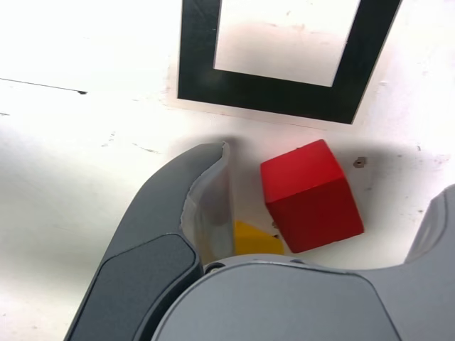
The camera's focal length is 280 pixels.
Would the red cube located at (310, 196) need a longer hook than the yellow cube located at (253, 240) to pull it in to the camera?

No.

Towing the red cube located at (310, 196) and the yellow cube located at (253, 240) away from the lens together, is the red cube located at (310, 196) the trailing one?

Yes.

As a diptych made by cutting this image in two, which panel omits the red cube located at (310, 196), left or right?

Left.

